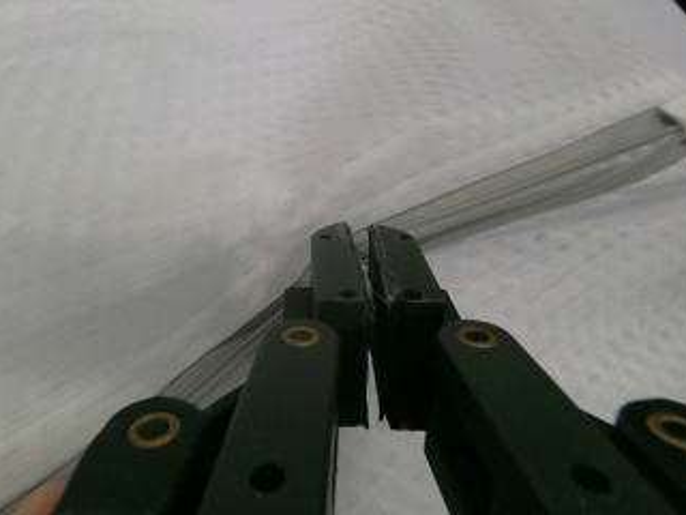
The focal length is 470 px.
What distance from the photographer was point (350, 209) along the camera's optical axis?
0.513 ft

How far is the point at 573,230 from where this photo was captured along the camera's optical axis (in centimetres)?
20.2

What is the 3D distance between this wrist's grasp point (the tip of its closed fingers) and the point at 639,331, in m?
0.148

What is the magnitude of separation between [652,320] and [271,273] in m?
0.168

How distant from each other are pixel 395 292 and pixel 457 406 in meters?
0.022

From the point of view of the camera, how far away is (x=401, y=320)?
79 millimetres

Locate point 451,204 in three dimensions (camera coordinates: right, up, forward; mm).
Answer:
(39, 19, 170)

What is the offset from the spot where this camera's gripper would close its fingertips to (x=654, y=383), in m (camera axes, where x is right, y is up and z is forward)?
(0.121, -0.042, 0.077)

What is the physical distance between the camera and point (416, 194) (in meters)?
0.168

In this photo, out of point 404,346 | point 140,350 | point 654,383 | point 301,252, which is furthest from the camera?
point 654,383

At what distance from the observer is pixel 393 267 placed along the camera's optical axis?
8.9 centimetres

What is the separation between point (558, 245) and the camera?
0.648 feet

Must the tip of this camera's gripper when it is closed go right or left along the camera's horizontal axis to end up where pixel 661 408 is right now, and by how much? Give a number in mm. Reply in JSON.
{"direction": "right", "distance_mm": 38}

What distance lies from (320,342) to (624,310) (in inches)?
6.93

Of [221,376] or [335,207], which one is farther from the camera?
[335,207]

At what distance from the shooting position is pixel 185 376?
0.109m

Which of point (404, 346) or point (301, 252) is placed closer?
point (404, 346)

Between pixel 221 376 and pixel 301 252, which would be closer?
pixel 221 376

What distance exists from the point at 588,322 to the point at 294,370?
0.164 meters

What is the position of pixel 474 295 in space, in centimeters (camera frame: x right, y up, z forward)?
(4.8, -1.4, 17.6)

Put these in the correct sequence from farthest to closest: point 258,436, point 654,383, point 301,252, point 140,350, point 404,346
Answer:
point 654,383 > point 301,252 > point 140,350 > point 404,346 > point 258,436

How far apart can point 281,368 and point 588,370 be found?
0.517ft

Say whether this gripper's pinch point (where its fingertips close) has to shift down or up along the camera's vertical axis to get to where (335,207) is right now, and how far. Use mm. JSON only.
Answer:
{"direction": "up", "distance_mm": 24}

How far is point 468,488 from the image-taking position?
6.6 centimetres

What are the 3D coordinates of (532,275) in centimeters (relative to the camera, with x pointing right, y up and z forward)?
(7.5, -0.7, 18.9)

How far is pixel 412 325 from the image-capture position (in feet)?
0.259

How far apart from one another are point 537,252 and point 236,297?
0.128 m
